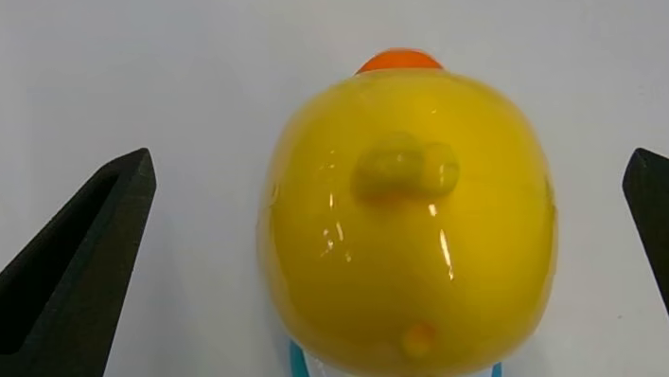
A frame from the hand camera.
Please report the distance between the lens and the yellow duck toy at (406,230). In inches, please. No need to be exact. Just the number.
3
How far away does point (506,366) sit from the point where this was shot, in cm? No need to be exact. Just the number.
21
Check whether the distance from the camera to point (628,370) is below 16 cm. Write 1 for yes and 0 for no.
0
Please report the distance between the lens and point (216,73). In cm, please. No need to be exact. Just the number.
23
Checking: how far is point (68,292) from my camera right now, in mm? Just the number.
86
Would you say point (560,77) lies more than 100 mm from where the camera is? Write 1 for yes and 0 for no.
1
